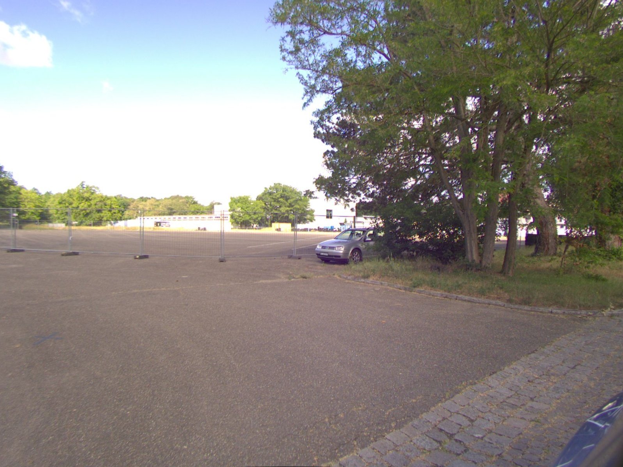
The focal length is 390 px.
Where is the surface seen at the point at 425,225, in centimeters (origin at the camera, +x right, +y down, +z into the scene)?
(379, -24, 1320)

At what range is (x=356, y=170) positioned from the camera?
13180mm

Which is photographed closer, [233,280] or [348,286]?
[348,286]

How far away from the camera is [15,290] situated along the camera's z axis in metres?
7.95

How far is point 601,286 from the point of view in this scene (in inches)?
372

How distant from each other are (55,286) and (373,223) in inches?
371

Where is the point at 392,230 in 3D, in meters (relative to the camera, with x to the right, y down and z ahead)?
(2.79, -0.10, 13.53)

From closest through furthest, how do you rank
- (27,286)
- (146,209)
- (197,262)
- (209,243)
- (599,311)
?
(599,311), (27,286), (197,262), (146,209), (209,243)

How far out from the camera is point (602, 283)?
9.88 metres

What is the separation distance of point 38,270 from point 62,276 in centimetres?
184

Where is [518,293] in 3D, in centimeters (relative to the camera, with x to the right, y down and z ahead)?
(437, 123, 850)

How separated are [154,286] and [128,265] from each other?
186 inches

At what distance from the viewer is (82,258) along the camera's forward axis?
1511 centimetres

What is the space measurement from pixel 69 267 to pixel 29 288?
13.0 ft

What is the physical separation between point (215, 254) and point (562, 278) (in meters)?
13.3

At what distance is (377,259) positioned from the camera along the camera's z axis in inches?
506

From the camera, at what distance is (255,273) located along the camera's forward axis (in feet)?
39.4

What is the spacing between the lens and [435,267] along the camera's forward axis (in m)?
11.6

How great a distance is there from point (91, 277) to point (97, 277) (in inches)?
5.6

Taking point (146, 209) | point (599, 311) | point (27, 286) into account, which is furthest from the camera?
point (146, 209)

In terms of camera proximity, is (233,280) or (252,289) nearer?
(252,289)

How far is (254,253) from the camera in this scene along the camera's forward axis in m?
19.1

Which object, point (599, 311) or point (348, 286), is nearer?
point (599, 311)
